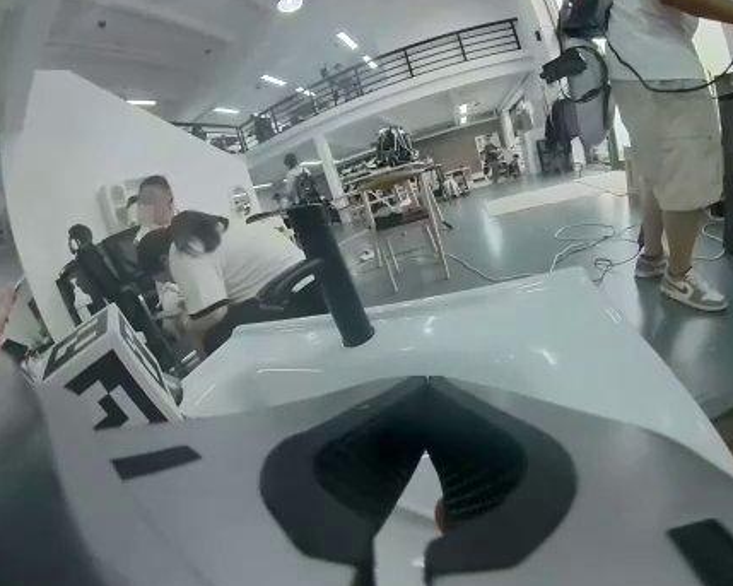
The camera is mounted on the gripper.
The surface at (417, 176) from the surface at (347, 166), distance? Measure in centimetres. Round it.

~477 centimetres

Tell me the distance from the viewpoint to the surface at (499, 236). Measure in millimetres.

That's 1805 millimetres.

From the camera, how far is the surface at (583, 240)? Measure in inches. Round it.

About 48 inches.

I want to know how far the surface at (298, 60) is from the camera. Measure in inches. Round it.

Roughly 171 inches from the viewpoint.

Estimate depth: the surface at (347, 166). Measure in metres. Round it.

I'd say 5.45 metres.

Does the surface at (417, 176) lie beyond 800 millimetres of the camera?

yes

